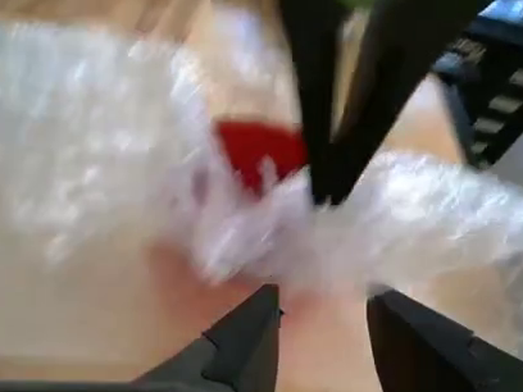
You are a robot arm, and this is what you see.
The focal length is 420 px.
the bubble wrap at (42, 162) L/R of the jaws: Left.
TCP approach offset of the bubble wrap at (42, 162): 17.5cm.
